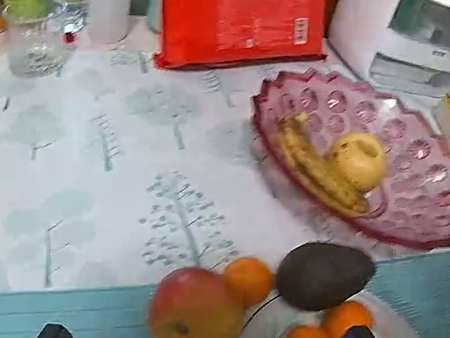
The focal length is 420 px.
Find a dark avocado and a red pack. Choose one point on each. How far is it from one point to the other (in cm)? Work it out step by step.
Dark avocado: at (317, 276), depth ≈ 31.1 cm
Red pack: at (228, 10), depth ≈ 50.3 cm
Difference in the image plane ≈ 32.9 cm
Depth difference = 50.3 − 31.1 = 19.2 cm
Straight-line distance = √(difference in the image plane² + depth difference²) = √(32.9² + 19.2²) = 38.1 cm
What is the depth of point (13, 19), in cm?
42.4
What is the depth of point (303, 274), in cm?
31.4
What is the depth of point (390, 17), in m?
0.526
